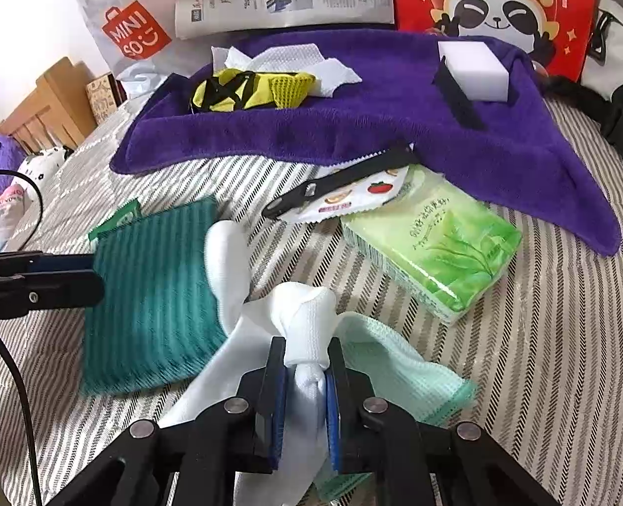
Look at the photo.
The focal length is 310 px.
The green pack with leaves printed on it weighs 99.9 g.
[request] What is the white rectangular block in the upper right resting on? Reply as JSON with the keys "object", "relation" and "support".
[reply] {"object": "white block", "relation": "on", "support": "purple towel"}
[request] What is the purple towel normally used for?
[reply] It is normally used for drying or wiping things.
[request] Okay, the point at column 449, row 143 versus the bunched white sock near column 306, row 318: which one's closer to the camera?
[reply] bunched white sock near column 306, row 318
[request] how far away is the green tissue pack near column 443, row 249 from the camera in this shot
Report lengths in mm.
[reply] 118
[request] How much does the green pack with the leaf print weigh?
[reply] 99.9 g
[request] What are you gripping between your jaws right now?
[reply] A white cloth item
